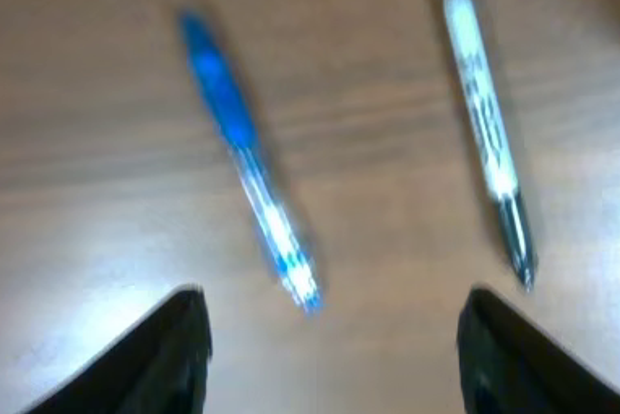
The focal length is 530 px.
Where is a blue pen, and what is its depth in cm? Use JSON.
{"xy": [221, 94], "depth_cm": 20.2}
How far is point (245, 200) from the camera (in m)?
0.221
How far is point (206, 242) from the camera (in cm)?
22.9
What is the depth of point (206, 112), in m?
0.207
